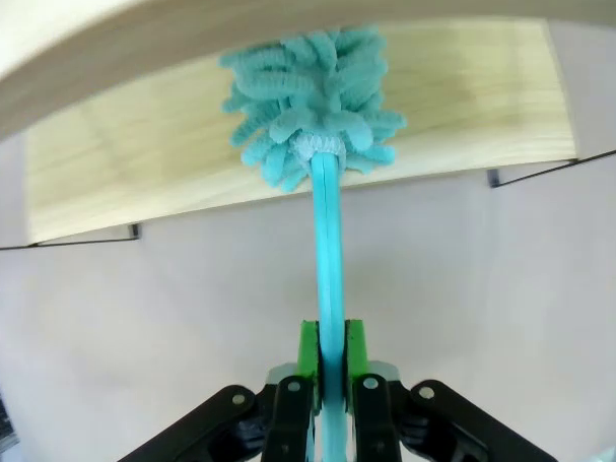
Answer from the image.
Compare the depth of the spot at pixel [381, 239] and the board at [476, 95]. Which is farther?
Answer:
The spot at pixel [381, 239].
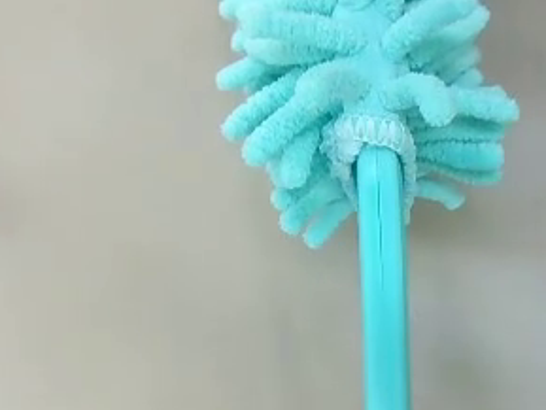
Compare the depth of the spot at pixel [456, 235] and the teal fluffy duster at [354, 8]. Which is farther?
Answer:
The spot at pixel [456, 235].
